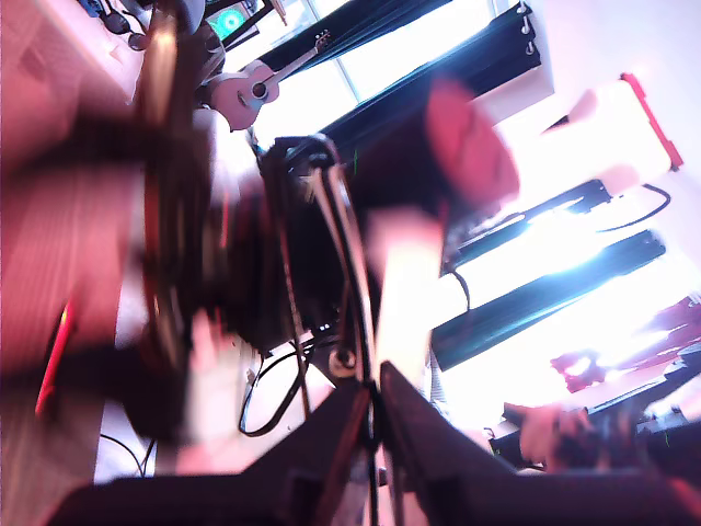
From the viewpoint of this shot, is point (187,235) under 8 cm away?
no
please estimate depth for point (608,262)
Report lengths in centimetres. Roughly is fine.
317
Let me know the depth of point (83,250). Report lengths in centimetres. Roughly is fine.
37
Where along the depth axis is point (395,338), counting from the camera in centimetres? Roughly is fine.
16
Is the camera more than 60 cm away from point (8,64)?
no
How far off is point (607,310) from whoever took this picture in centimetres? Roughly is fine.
330
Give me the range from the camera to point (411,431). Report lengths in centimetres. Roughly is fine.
9
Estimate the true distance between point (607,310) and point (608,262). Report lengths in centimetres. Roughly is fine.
35
